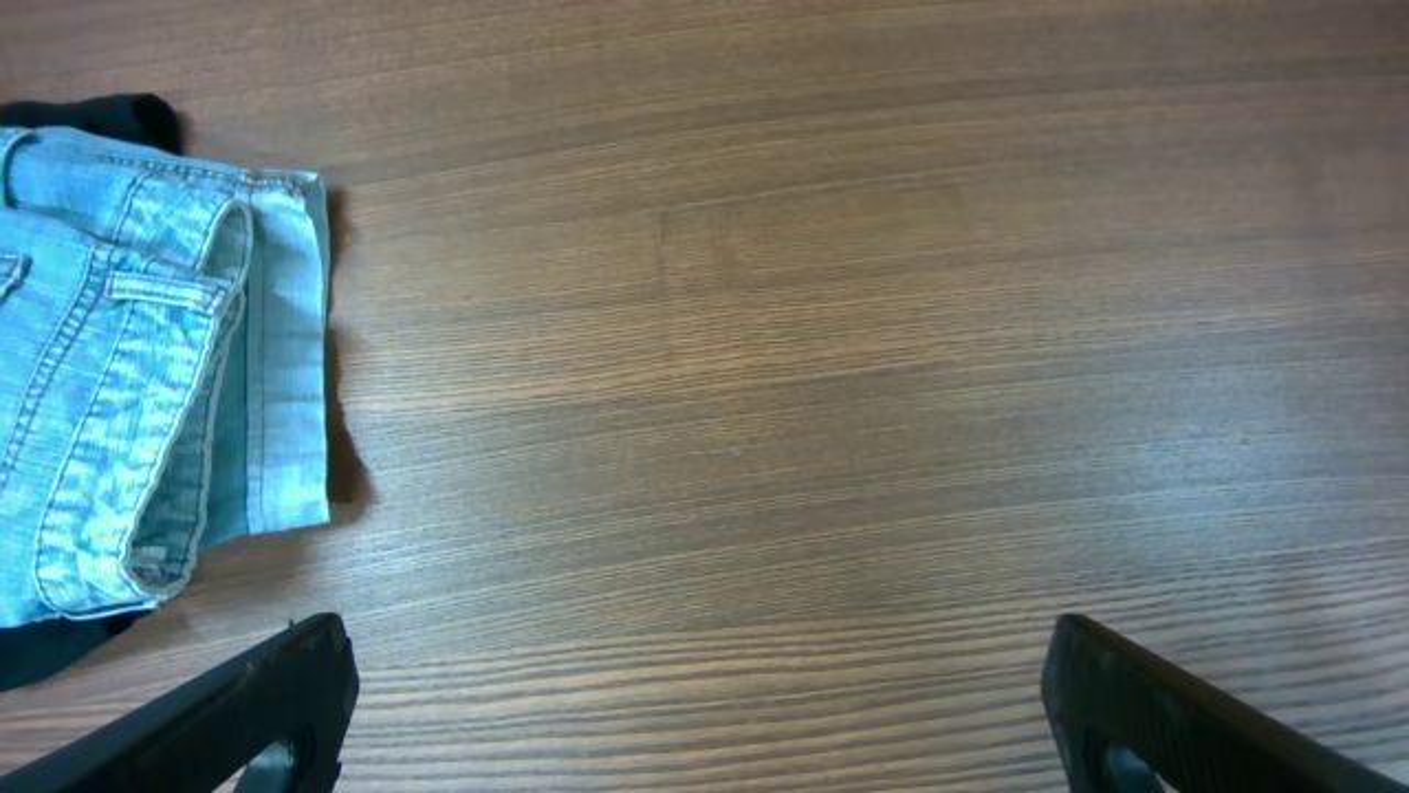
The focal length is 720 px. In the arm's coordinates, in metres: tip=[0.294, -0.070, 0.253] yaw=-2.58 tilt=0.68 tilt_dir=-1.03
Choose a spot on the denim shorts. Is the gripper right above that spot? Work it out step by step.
Denim shorts: at (133, 377)
Where the gripper would land: (690, 584)
Error right in the image ≈ -0.235 m
Error up in the image ≈ 0.083 m
Image right, in the arm's axes = (cos(yaw), sin(yaw)) = (cos(-2.58), sin(-2.58)) = (-0.846, -0.533)
Image up, in the arm's axes = (-sin(yaw), cos(yaw)) = (0.533, -0.846)
Move = error right * image right + error up * image up = -0.235 * (-0.846, -0.533) + 0.083 * (0.533, -0.846) = (0.243, 0.055) m
Target = tip + move = (0.294, -0.070) + (0.243, 0.055) = (0.537, -0.015) m
Length of the move = sqrt(0.243^2 + 0.055^2) = 0.249 m
Lined up (within 0.02 m)? 0.249 >= 0.02, so no
